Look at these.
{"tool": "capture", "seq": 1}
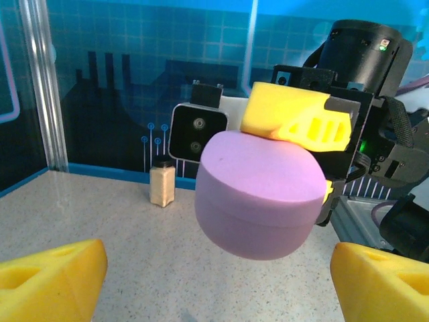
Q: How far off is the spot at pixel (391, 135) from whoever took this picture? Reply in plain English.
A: Depth: 23.2cm.
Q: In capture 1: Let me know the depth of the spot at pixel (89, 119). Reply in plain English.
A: 69.3cm from the camera.
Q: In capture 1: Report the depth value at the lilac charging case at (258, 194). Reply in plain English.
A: Its depth is about 7.1cm.
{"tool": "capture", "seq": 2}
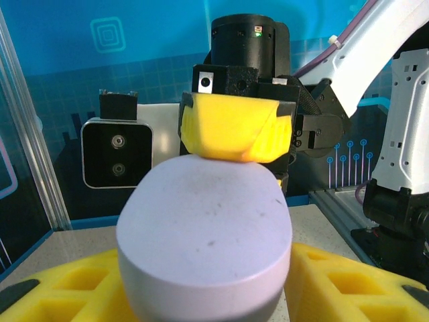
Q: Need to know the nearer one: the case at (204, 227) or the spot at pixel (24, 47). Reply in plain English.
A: The case at (204, 227) is nearer.
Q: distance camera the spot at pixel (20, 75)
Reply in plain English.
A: It's 64.7cm away.
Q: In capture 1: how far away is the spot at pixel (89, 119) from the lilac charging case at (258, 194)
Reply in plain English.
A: That's roughly 72.1cm.
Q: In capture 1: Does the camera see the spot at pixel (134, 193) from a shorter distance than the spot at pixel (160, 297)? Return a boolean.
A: False
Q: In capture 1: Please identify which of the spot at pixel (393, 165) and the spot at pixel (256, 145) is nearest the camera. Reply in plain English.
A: Closer: the spot at pixel (256, 145)
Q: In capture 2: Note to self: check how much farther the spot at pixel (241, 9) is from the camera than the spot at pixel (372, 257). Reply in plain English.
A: Roughly 16.1cm farther from the camera.
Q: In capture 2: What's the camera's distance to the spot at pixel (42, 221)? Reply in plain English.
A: 71.2cm, roughly.
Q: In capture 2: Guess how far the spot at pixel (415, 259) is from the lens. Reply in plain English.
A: Estimated at 40.1cm.
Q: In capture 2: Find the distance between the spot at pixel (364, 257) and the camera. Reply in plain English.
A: Approximately 46.1cm.
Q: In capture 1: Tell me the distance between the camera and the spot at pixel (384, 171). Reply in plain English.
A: About 23.4cm.
